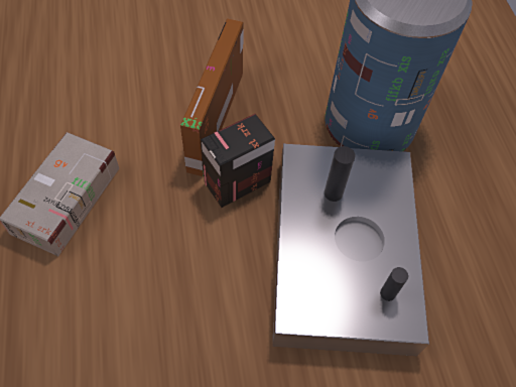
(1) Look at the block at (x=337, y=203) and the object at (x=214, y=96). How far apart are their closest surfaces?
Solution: 2 inches.
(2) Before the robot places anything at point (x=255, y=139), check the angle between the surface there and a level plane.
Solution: 1°.
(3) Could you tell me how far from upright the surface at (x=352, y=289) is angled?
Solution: 90°.
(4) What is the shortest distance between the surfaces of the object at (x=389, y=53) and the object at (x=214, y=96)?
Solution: 3 inches.
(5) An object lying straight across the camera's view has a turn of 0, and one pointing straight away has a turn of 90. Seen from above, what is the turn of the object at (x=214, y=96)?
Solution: 75°.
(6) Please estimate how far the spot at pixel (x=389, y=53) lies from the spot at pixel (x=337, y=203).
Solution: 4 inches.
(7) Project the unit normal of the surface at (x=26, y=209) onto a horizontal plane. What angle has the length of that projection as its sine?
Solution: 0°.
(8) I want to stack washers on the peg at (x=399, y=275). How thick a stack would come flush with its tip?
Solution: 1 inch.
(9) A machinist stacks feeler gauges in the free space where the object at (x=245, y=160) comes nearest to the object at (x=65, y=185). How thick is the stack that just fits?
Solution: 2 inches.
